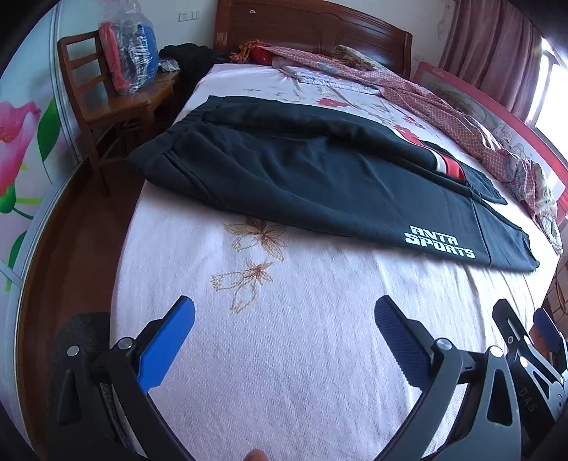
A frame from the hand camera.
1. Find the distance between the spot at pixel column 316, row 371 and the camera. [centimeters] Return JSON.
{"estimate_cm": 13.8}
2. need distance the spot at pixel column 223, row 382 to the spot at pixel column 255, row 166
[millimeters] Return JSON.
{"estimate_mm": 228}
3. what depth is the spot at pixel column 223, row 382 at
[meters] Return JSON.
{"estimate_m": 0.125}
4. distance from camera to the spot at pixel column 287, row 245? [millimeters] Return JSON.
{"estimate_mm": 205}
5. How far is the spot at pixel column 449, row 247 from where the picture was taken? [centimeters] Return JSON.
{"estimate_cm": 22.3}
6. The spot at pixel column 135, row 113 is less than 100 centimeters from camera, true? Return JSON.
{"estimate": true}
